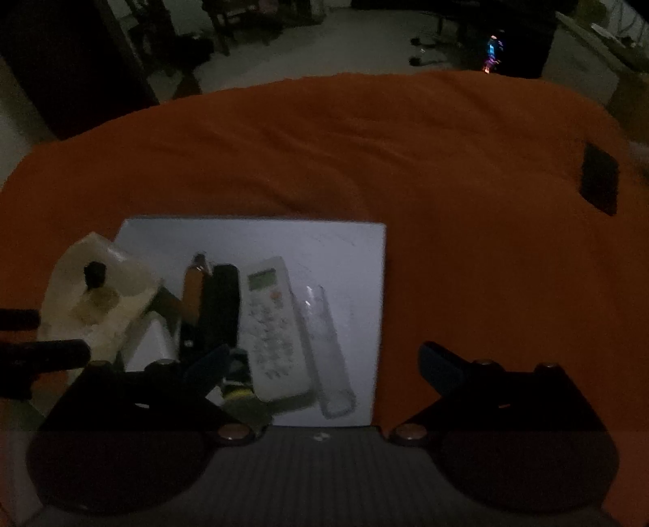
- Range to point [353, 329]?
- That's 25.5cm.
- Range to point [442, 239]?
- That's 32.6cm.
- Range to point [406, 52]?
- That's 137.9cm.
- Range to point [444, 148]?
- That's 38.8cm.
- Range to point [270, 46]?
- That's 162.5cm.
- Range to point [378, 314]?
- That's 25.8cm.
